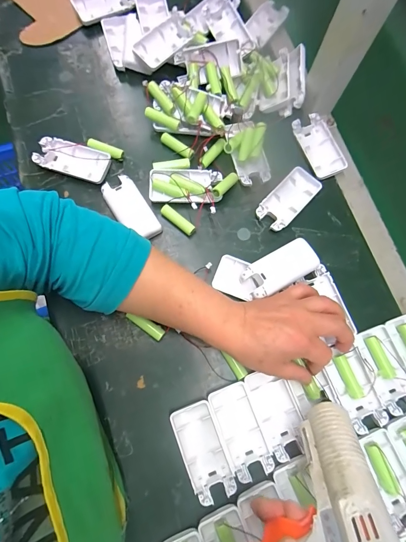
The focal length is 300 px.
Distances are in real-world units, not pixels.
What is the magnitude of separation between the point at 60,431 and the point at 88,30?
53.9 cm

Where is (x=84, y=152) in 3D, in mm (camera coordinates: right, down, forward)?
(-157, -156, 393)

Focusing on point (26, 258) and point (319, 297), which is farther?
point (319, 297)

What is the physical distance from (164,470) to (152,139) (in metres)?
0.413

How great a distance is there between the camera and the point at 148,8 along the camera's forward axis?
428 mm

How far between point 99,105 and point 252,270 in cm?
32.3

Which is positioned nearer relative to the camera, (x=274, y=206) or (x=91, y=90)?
(x=274, y=206)

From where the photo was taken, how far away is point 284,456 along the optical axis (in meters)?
0.319

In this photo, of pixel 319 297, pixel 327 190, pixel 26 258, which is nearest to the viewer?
pixel 26 258

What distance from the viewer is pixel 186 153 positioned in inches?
15.67

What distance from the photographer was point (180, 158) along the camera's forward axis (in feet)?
1.314

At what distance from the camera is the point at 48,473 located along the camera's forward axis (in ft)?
0.634

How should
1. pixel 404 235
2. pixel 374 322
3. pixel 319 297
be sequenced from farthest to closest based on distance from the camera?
pixel 404 235, pixel 374 322, pixel 319 297

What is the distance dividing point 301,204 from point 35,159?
355 mm

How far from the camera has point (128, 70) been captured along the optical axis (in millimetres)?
431

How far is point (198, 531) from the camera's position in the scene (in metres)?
0.299

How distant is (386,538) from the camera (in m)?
0.202

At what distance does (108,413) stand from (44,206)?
0.230 m

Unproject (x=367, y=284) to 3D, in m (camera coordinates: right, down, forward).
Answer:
(0.210, 0.018, 0.381)

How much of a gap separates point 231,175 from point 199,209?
0.197 feet

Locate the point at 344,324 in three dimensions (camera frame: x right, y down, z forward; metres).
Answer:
(0.146, 0.055, 0.308)

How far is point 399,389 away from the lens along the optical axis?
34.8cm

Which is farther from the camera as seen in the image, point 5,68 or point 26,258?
point 5,68
